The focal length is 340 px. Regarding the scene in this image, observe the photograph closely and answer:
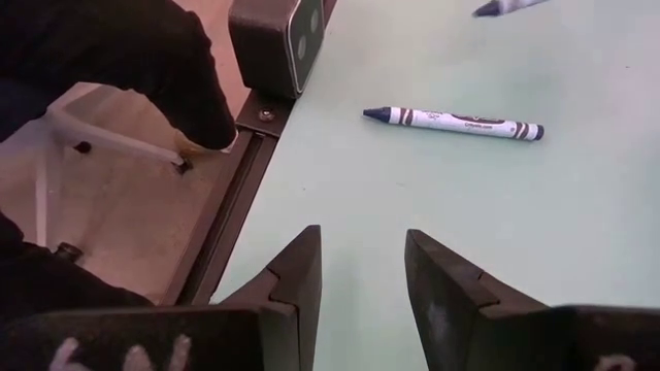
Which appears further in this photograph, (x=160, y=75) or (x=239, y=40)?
(x=160, y=75)

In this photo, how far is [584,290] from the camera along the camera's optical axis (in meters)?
0.14

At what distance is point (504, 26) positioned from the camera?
203mm

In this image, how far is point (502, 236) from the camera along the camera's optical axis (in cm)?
15.2

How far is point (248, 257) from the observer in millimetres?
141

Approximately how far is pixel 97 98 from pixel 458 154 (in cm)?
131.9

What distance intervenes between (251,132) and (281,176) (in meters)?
0.03

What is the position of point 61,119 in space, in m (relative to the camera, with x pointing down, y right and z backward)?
(-0.185, -0.745, -0.900)

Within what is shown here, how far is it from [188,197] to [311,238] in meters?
1.04

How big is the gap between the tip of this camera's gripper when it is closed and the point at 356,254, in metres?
0.04

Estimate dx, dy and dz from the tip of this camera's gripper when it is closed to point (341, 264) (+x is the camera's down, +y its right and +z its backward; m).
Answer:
(0.014, -0.008, -0.035)

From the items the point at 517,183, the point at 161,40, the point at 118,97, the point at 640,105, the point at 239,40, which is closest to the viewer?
the point at 239,40

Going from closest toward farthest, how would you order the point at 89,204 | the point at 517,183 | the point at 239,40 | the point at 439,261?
the point at 439,261 → the point at 239,40 → the point at 517,183 → the point at 89,204

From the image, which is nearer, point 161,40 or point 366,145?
point 366,145

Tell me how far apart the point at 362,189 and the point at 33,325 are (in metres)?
0.13

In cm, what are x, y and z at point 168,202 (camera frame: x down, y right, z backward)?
(4.7, -51.3, -102.3)

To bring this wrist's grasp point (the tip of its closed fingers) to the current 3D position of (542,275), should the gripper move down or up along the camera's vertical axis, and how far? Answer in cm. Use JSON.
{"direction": "down", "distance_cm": 2.0}

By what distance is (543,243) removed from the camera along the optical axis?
15.2 centimetres

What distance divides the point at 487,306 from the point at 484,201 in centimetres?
10.7

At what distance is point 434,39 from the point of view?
0.19 m

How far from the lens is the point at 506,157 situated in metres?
0.17

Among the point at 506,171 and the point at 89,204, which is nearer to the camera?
the point at 506,171

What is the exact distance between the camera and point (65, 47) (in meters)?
0.51

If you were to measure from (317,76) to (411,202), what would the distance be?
8.4 cm

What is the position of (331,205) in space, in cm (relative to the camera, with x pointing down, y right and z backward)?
(0.8, -0.2, -15.3)

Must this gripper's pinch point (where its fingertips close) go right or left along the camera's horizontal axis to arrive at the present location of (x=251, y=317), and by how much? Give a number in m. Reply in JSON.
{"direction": "left", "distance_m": 0.020}

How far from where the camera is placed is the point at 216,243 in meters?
0.15
